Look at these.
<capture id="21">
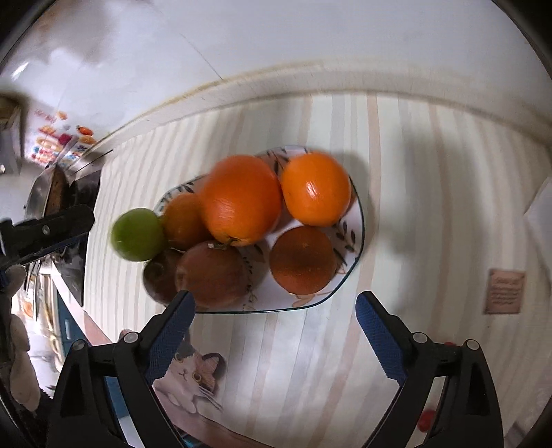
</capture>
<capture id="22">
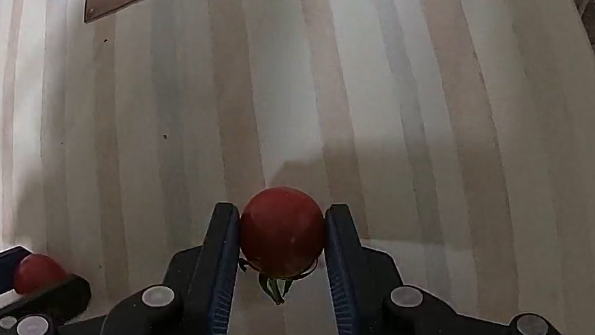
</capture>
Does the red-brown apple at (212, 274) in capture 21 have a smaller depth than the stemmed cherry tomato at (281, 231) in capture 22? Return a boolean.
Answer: False
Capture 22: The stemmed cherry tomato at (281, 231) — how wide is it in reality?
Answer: About 2.7 centimetres.
